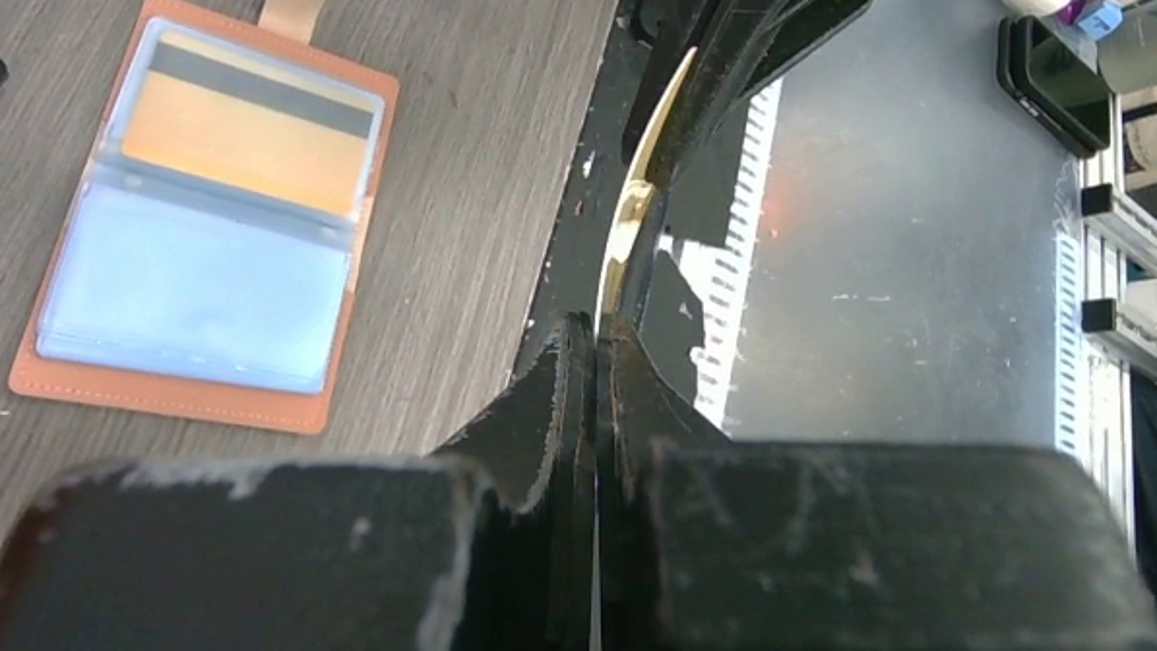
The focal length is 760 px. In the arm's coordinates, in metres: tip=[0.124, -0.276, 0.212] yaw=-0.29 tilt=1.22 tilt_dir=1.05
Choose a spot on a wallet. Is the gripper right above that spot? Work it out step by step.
Wallet: at (200, 285)
Spot straight below the gripper: (339, 389)
Gap right in the image ~ -0.056 m
Gap up in the image ~ 0.035 m
Image right, in the arm's axes = (cos(yaw), sin(yaw)) = (cos(-0.29), sin(-0.29)) = (0.958, -0.286)
Image up, in the arm's axes = (-sin(yaw), cos(yaw)) = (0.286, 0.958)
Move = gap right * image right + gap up * image up = -0.056 * (0.958, -0.286) + 0.035 * (0.286, 0.958) = (-0.044, 0.050) m
New position = tip + move = (0.124, -0.276) + (-0.044, 0.050) = (0.080, -0.226) m
Length of the move = sqrt((-0.044)**2 + 0.050**2) = 0.067 m
Lined up (within 0.02 m)? 0.067 >= 0.02, so no
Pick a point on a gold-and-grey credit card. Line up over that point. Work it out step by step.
Gold-and-grey credit card: at (225, 115)
Spot straight below the gripper: (339, 389)
Gap right in the image ~ -0.057 m
Gap up in the image ~ 0.103 m
Image right, in the arm's axes = (cos(yaw), sin(yaw)) = (cos(-0.29), sin(-0.29)) = (0.958, -0.286)
Image up, in the arm's axes = (-sin(yaw), cos(yaw)) = (0.286, 0.958)
Move = gap right * image right + gap up * image up = -0.057 * (0.958, -0.286) + 0.103 * (0.286, 0.958) = (-0.025, 0.115) m
New position = tip + move = (0.124, -0.276) + (-0.025, 0.115) = (0.099, -0.161) m
Length of the move = sqrt((-0.025)**2 + 0.115**2) = 0.118 m
Lined up already (within 0.02 m)? 0.118 >= 0.02, so no
